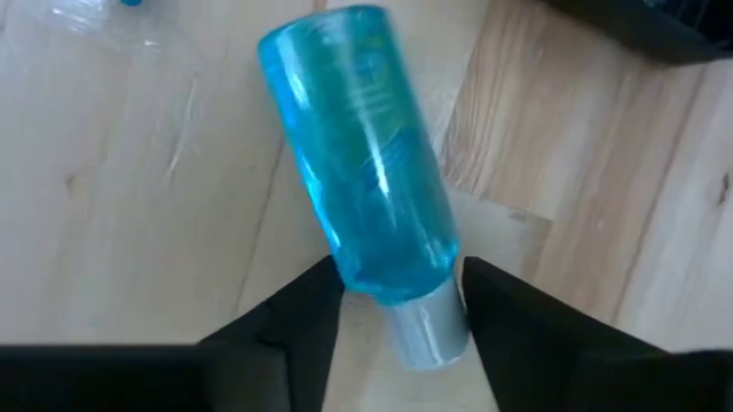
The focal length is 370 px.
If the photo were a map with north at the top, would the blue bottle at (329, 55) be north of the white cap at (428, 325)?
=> yes
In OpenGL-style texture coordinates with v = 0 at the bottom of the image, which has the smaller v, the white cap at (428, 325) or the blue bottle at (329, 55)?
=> the white cap
